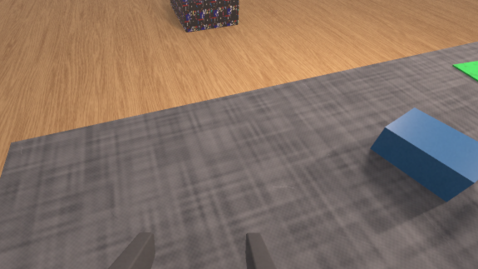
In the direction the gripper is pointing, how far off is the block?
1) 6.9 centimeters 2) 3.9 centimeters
2

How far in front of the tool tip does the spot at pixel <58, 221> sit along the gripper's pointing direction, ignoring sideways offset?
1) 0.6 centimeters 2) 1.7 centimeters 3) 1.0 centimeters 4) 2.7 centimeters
4

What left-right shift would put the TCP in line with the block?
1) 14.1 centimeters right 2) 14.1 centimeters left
1

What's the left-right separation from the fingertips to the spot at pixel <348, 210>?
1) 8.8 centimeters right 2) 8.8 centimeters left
1

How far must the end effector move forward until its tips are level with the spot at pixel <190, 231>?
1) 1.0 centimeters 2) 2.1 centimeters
2

